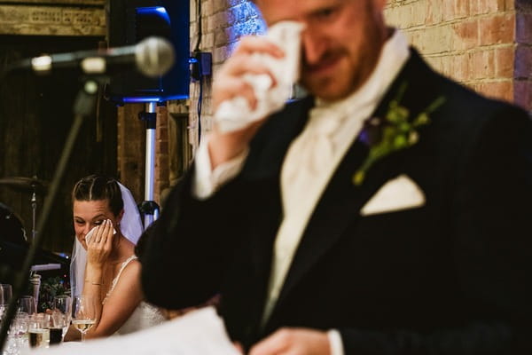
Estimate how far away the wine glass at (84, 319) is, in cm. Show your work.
Opposite edges: (74, 298), (89, 329)
Real size across the line of sight ≈ 12.1 cm
Size in pixels = sqrt((89 - 74)^2 + (329 - 298)^2) = 34 px
Focal length ≈ 940 px
Depth = focal length * real size / size in pixels = 940 * 12.1 / 34 = 334.5 cm
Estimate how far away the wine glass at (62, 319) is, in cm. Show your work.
Opposite edges: (61, 294), (57, 343)
Real size across the line of sight ≈ 17.1 cm
Size in pixels = sqrt((61 - 57)^2 + (343 - 294)^2) = 49 px
Depth = focal length * real size / size in pixels = 940 * 17.1 / 49 = 328.0 cm
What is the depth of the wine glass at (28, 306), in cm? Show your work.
Opposite edges: (28, 295), (28, 315)
Real size across the line of sight ≈ 7.0 cm
Size in pixels = 315 - 295 = 20 px
Depth = focal length * real size / size in pixels = 940 * 7.0 / 20 = 329.0 cm
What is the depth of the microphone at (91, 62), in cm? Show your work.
Opposite edges: (11, 64), (173, 64)
Real size across the line of sight ≈ 24.5 cm
Size in pixels = 173 - 11 = 162 px
Depth = focal length * real size / size in pixels = 940 * 24.5 / 162 = 142.2 cm
